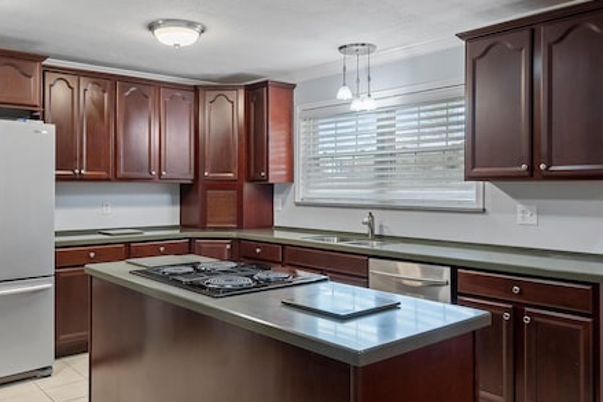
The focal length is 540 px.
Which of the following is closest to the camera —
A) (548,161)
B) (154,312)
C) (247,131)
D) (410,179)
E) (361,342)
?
(361,342)

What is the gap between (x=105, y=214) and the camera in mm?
4756

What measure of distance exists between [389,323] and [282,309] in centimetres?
36

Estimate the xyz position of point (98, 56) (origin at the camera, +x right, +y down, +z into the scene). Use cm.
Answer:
(-163, -115, 425)

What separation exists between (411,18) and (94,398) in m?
2.83

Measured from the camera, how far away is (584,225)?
3124mm

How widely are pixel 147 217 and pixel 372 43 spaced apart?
103 inches

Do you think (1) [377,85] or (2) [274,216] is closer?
(1) [377,85]

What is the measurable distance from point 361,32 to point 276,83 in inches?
53.0

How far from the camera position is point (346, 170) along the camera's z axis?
4.60 meters

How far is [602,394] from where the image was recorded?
257 cm

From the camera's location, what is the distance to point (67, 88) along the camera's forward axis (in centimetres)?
416

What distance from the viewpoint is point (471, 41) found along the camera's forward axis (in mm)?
3253

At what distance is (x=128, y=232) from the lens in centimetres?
455

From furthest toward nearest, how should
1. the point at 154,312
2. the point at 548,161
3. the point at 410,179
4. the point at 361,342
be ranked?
the point at 410,179
the point at 548,161
the point at 154,312
the point at 361,342

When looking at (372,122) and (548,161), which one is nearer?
(548,161)

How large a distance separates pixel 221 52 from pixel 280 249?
1601 mm

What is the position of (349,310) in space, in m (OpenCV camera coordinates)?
(0.15, 0.36, 1.77)

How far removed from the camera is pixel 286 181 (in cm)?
499

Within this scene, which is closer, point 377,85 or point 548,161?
point 548,161

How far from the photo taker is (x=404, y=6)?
315cm

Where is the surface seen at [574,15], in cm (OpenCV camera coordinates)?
(140, -95, 281)

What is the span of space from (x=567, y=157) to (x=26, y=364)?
349 cm
